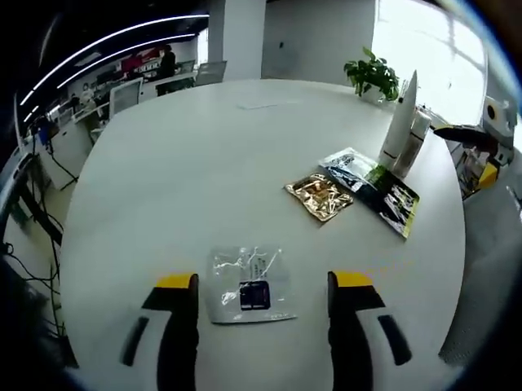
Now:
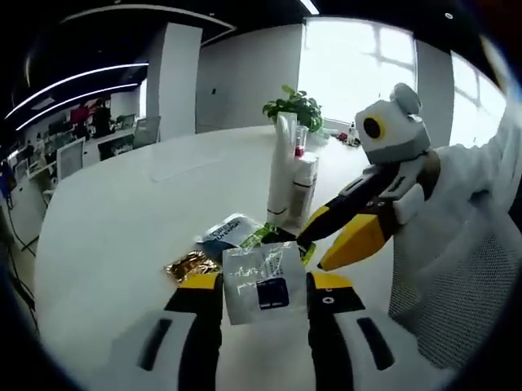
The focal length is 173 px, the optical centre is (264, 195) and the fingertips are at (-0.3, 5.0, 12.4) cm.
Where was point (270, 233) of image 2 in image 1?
[384, 174]
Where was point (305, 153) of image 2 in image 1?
[418, 111]
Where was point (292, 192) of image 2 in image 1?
[409, 142]
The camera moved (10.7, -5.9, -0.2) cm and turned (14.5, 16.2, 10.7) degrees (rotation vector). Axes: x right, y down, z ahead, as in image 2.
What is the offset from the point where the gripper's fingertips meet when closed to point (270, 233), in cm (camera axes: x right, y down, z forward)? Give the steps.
Same point in image 1: (384, 174)
Lens distortion: too large to triangulate
Depth ≈ 27.4 cm
Right of the camera = (x − centre x) × depth ÷ focal length = (270 − 264) × 27.4 ÷ 173 = 1.0 cm
Down from the camera = (y − centre y) × depth ÷ focal length = (233 − 195) × 27.4 ÷ 173 = 6.0 cm
Offset = (right, down, depth) − fingertips = (1.0, 6.0, 27.4) − (-0.3, 5.0, 12.4) = (1.3, 1.0, 15.0) cm
Between the fingers? no
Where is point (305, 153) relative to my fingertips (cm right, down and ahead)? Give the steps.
Same point in image 1: (418, 111)
Lens distortion: too large to triangulate
Depth ≈ 28.0 cm
Right of the camera ≈ 6.9 cm
Down from the camera ≈ -7.1 cm
Offset = (right, down, depth) − fingertips = (6.9, -7.1, 28.0) − (-0.3, 5.0, 12.4) = (7.2, -12.1, 15.6) cm
Between the fingers? no
